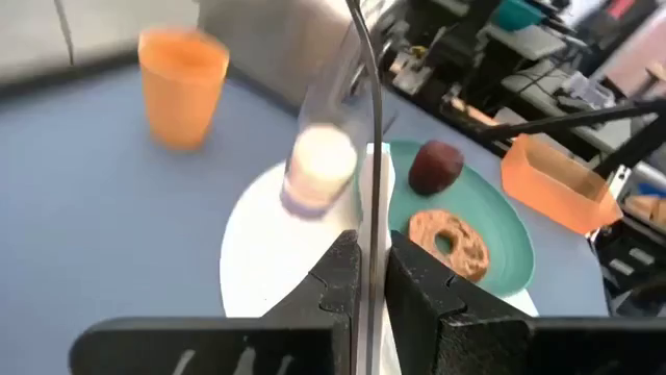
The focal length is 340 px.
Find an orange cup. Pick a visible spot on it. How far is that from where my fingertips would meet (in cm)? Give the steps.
Where the fingertips would meet: pixel (367, 250), depth ≈ 11.0 cm
Orange cup: pixel (183, 57), depth ≈ 35.5 cm
Forward = object depth − fingertip depth = 35.5 − 11.0 = 24.5 cm
Right of the fingertips ≈ -17.2 cm
Down from the fingertips ≈ -16.1 cm
Straight-line distance = √(forward² + right² + down²) = √(24.5² + (-17.2)² + (-16.1)²) = 34.0 cm
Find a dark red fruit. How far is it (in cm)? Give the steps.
Position in the image: (435, 170)
Edge pixels: (422, 195), (447, 145)
Apparent span = √((447 − 422)² + (195 − 145)²) = 56 px
True span ≈ 7.7 cm
Distance = focal length × true span ÷ apparent span = 340 × 7.7 ÷ 56 = 46.8 cm
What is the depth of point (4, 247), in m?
0.247
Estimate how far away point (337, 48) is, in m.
0.439
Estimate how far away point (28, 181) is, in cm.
28.8
